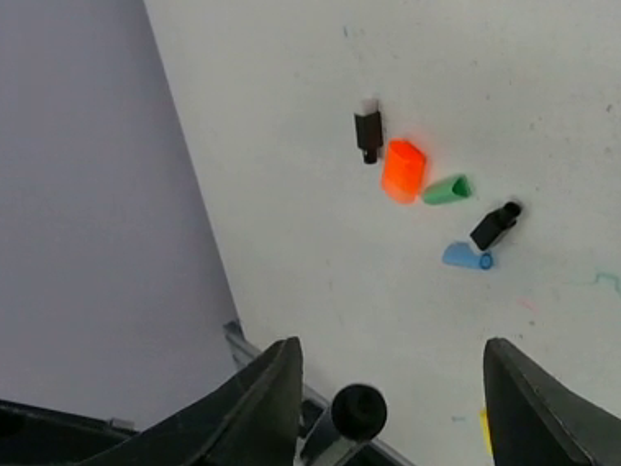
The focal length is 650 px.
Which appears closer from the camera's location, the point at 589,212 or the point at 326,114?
the point at 589,212

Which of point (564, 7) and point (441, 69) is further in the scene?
point (441, 69)

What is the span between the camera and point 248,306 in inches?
29.87

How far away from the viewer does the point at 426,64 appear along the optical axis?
0.34 metres

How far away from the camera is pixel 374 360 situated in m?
0.53

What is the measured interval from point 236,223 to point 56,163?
19.8 centimetres

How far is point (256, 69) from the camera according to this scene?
1.691ft

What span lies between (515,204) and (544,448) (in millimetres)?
232

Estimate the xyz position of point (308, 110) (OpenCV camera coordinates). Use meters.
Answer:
(0.000, -0.088, 0.466)

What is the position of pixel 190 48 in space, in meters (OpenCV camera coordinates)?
(-0.110, -0.173, 0.621)

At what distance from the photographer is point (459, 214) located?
14.14 inches

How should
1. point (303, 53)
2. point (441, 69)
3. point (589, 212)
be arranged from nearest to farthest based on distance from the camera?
point (589, 212) < point (441, 69) < point (303, 53)

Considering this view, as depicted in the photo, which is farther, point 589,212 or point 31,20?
point 31,20

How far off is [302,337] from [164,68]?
317mm

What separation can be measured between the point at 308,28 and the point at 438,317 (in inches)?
8.18

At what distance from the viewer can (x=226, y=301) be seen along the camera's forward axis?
84.0cm

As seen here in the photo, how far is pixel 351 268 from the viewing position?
0.50 meters

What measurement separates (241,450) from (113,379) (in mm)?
738

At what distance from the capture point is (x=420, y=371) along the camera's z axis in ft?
1.52

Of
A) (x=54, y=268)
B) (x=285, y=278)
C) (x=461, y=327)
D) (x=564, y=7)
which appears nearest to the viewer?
(x=564, y=7)

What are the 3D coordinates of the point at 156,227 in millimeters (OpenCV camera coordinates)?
(-175, -7, 775)

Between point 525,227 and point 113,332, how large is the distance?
0.58 meters

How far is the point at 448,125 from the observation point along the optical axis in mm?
340
